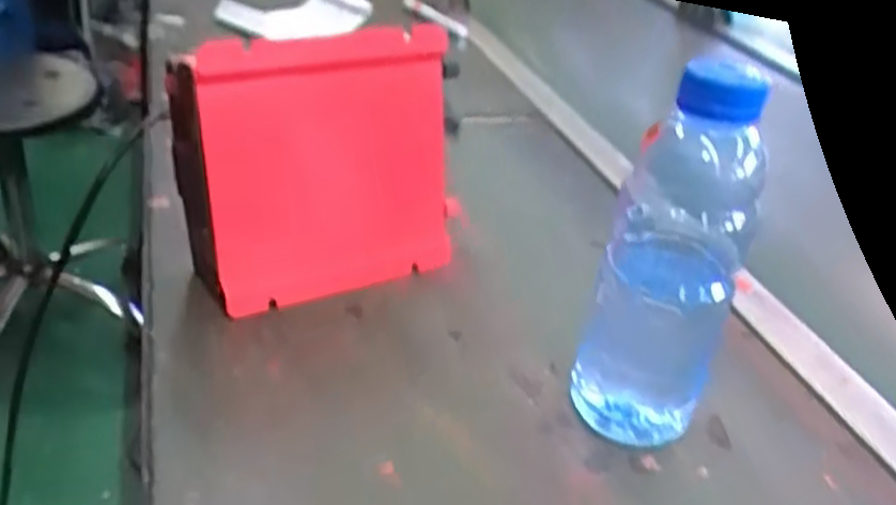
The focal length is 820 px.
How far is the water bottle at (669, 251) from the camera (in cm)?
43.2
